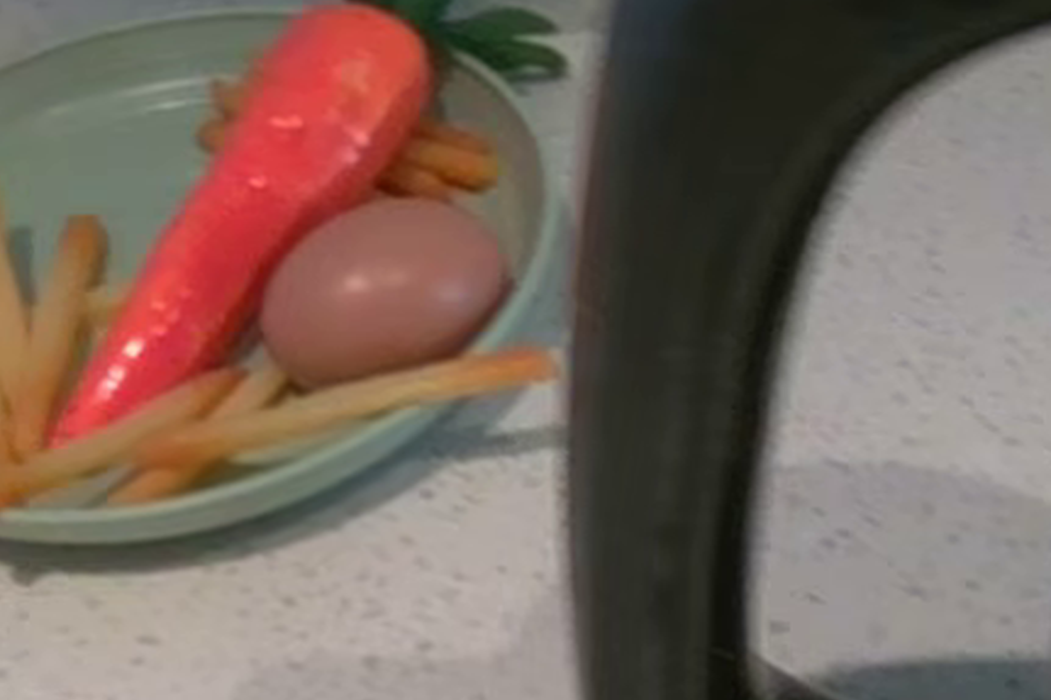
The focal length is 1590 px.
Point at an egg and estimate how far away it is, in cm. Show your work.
Position in the image: (384, 289)
Opposite edges: (260, 321), (504, 252)
Size in the image = √((504 - 260)² + (321 - 252)²) = 254 px
Actual size ≈ 5.8 cm
Depth = focal length × actual size / size in the image = 1590 × 5.8 / 254 = 36.3 cm
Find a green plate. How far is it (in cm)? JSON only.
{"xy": [79, 152], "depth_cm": 45.0}
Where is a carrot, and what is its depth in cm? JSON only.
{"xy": [262, 203], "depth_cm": 38.4}
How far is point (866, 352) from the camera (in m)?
0.375
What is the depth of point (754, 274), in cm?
12.6
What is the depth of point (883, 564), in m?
0.334
